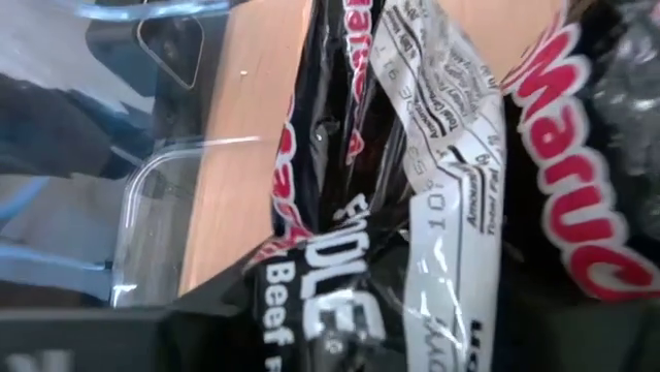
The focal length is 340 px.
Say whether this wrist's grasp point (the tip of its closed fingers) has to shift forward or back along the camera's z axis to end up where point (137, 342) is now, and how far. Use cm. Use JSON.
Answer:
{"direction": "back", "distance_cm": 7.3}

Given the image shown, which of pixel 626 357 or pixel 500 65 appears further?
pixel 500 65

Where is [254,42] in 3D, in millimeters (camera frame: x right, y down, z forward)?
(-43, -83, 192)

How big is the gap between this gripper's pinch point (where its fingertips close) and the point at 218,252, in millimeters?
79

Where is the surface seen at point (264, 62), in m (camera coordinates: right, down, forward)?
(-0.036, -0.070, 0.187)

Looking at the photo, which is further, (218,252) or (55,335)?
(218,252)

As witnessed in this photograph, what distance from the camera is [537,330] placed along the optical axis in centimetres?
6.1

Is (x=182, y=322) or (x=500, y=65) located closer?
(x=182, y=322)

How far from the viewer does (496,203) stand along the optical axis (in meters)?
0.06

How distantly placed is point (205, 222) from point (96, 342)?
0.427ft

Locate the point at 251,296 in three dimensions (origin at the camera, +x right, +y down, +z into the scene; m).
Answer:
(-0.015, 0.021, 0.064)

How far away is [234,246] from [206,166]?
0.04m

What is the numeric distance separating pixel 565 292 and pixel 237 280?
63 millimetres

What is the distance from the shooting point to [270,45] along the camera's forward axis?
190 millimetres

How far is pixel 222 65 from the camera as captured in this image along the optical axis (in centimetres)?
19.0

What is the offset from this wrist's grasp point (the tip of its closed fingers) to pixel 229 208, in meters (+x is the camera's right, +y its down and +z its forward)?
(-0.059, -0.009, 0.053)

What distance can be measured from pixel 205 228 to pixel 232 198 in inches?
0.75

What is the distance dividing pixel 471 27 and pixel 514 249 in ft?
0.48

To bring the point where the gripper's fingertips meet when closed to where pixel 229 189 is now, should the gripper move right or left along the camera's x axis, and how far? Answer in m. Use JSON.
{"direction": "left", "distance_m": 0.060}

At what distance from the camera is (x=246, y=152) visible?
0.559ft

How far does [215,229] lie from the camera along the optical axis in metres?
0.16

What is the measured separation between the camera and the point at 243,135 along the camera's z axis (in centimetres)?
17.3

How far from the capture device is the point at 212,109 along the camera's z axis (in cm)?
18.3

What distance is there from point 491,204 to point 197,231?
0.453 feet

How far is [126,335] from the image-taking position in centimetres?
3.6
